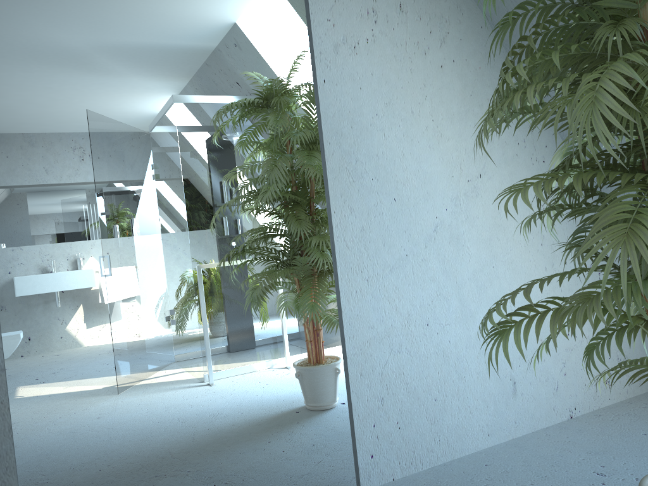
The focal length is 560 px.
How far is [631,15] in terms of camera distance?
1342 mm

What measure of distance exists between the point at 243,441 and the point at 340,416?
0.38m

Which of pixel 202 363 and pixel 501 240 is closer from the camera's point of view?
pixel 202 363

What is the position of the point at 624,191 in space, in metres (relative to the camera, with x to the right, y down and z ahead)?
(0.59, -0.10, 1.11)

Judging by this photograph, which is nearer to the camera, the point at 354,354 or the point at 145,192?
the point at 145,192

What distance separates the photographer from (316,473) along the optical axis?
203cm

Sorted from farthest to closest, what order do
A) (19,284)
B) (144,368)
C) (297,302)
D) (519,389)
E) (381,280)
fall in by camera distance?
(519,389) → (381,280) → (297,302) → (144,368) → (19,284)

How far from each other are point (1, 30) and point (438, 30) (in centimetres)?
161

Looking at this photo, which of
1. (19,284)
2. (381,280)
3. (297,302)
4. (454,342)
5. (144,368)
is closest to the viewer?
(19,284)

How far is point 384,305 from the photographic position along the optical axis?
218cm

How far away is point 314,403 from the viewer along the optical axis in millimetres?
2043

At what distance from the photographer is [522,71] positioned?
1.22 meters

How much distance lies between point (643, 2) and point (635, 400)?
2.13 metres

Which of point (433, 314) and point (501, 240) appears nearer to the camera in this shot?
point (433, 314)

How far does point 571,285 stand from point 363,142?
4.15 ft

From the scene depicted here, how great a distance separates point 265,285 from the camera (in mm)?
1976

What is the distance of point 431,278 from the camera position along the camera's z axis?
89.8 inches

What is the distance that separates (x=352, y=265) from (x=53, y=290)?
1.02 metres

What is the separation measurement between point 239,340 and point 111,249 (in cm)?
52

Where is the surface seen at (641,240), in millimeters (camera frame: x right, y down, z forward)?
(548, -5, 970)

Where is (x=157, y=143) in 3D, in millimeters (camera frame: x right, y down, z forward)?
(-541, -325, 1829)

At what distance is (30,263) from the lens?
1649mm

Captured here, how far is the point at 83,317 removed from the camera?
171 cm
